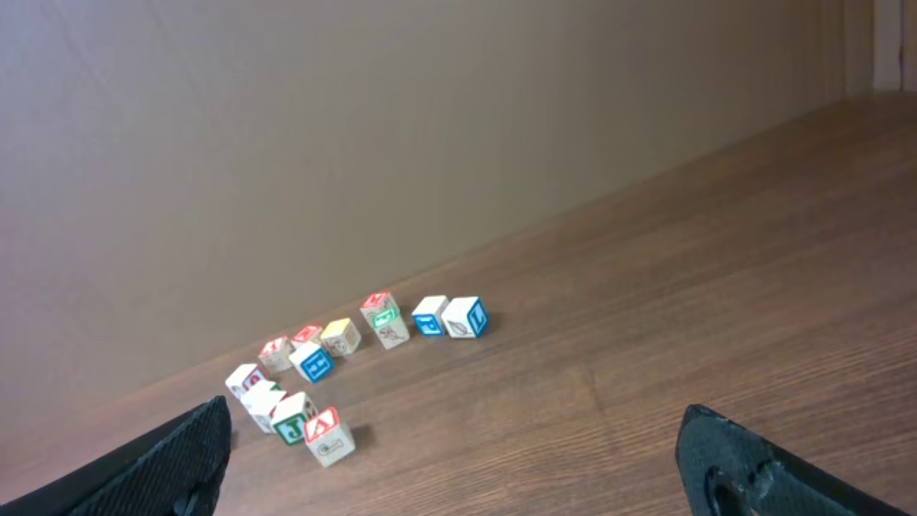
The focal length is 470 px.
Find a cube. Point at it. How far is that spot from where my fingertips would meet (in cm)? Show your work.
Where the fingertips would meet: pixel (453, 427), depth ≈ 9.5 cm
Cube: pixel (466, 320), depth ≈ 44.2 cm
Ahead = object depth − fingertip depth = 44.2 − 9.5 = 34.7 cm
Right of the fingertips ≈ 1.2 cm
Down from the fingertips ≈ 2.6 cm
Straight-line distance = √(ahead² + right² + down²) = √(34.7² + 1.2² + 2.6²) = 34.8 cm
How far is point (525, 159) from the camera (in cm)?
59.0
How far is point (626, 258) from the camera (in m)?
0.47
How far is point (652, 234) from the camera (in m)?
0.49
